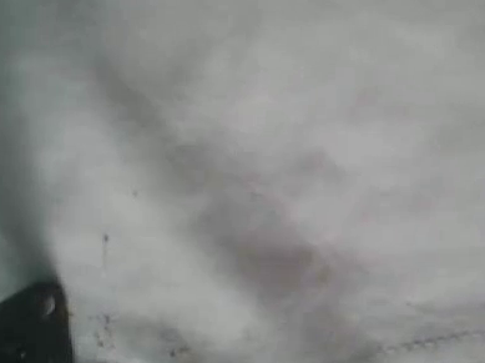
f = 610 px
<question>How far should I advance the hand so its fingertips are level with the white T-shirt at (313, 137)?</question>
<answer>About 0.009 meters along the axis.</answer>
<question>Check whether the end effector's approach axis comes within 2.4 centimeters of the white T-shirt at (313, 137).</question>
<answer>No.</answer>
